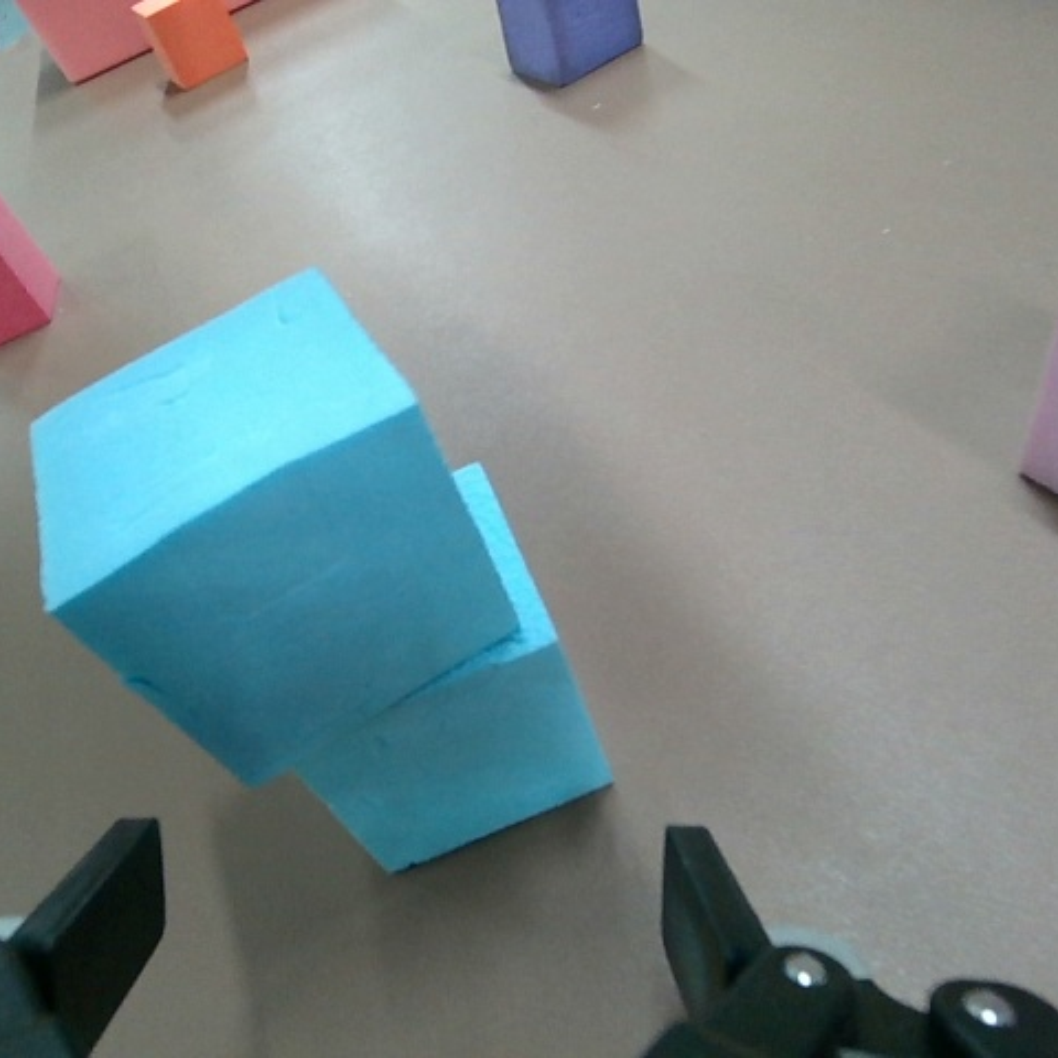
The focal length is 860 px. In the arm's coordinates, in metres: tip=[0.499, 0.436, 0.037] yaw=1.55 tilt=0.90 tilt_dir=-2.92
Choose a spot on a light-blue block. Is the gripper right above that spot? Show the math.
Light-blue block: pixel (263, 549)
Where the gripper would land: (489, 920)
Gap right in the picture ≈ -0.001 m
Gap up in the picture ≈ 0.020 m
Picture right, in the arm's axes = (cos(yaw), sin(yaw)) = (cos(1.55), sin(1.55)) = (0.021, 1.000)
Picture up, in the arm's axes = (-sin(yaw), cos(yaw)) = (-1.000, 0.021)
Move = gap right × picture right + gap up × picture up = -0.001 × (0.021, 1.000) + 0.020 × (-1.000, 0.021) = (-0.020, -0.001) m
Target = tip + move = (0.499, 0.436) + (-0.020, -0.001) = (0.479, 0.435) m
Length of the move = √((-0.020)² + (-0.001)²) = 0.02002 m
Lined up (within 0.02 m)? 0.02002 ≥ 0.02, so no
